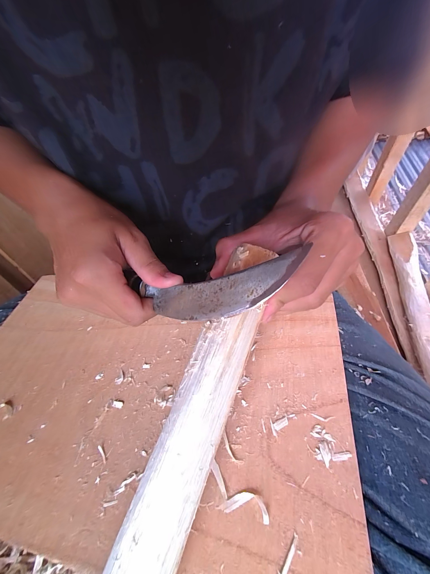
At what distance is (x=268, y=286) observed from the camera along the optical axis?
0.369 ft

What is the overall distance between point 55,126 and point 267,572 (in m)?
0.31

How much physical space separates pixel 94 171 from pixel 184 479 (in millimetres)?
236

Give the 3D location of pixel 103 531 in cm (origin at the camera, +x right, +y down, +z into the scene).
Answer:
(-6.3, 13.9, 13.0)

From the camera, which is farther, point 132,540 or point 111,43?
point 111,43

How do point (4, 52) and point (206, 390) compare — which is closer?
point (206, 390)

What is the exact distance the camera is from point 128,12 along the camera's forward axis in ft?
0.42

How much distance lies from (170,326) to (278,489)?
13.5 centimetres

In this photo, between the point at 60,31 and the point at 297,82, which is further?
the point at 297,82

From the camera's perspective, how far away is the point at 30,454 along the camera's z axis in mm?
160

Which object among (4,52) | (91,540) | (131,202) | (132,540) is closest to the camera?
(132,540)

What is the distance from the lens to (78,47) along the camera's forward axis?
0.466ft

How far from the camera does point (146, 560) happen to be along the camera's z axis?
3.72 inches

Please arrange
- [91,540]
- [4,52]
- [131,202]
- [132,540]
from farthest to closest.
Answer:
[131,202]
[4,52]
[91,540]
[132,540]

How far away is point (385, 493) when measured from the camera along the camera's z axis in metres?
0.14

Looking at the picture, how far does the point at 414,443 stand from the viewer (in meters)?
0.15

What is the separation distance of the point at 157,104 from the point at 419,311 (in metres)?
0.46

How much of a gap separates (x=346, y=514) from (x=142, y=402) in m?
0.14

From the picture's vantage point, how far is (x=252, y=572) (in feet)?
0.37

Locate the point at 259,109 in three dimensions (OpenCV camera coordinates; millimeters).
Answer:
(33, -133, 172)

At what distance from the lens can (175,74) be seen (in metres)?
0.15

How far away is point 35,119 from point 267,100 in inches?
6.85

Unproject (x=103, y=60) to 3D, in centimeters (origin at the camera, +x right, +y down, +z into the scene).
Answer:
(-7.1, -14.3, 14.5)
